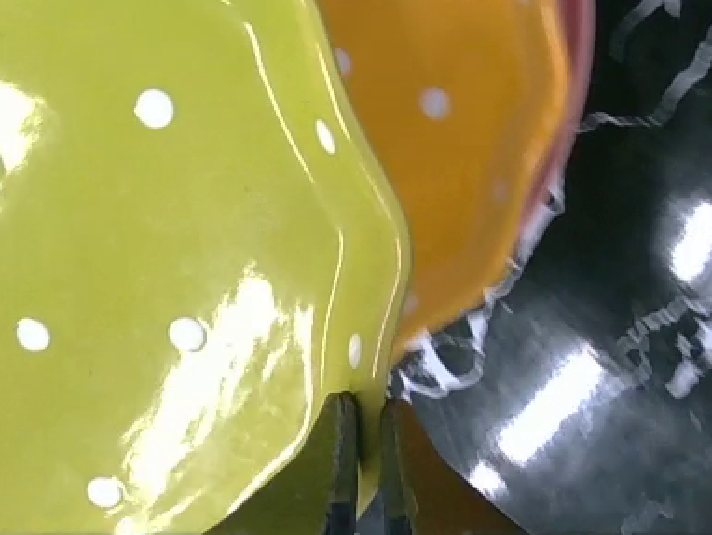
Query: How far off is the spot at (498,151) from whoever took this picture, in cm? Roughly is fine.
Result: About 19 centimeters.
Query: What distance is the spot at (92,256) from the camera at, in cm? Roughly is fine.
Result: Depth: 15 centimeters.
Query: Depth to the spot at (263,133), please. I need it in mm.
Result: Approximately 144 millimeters.
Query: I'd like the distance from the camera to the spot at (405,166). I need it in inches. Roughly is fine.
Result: It's 8 inches away.
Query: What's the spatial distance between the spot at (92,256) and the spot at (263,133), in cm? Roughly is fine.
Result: I'd say 4 centimeters.
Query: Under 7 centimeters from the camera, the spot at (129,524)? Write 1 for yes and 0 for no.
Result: 0
